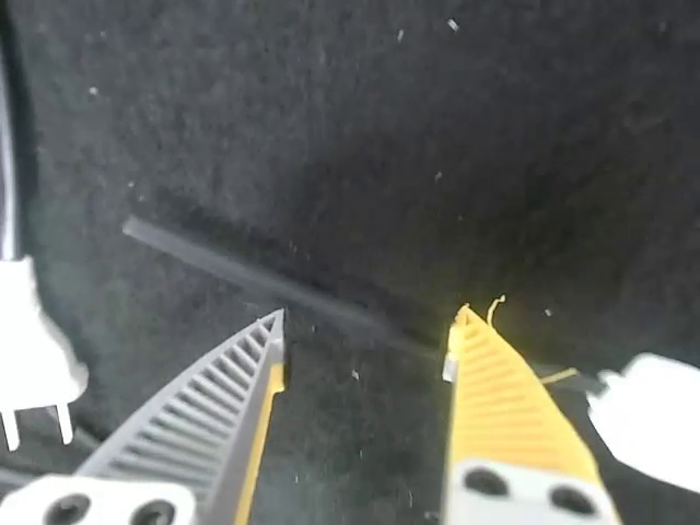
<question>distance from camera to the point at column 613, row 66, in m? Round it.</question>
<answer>0.10 m</answer>
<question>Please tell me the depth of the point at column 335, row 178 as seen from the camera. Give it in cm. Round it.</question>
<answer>11 cm</answer>
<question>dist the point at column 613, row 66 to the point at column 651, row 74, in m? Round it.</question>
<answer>0.01 m</answer>
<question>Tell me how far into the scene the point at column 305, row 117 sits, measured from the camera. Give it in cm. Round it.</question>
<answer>11 cm</answer>
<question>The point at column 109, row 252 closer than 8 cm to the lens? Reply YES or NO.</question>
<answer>NO</answer>
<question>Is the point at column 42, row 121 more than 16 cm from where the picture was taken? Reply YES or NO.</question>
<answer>NO</answer>
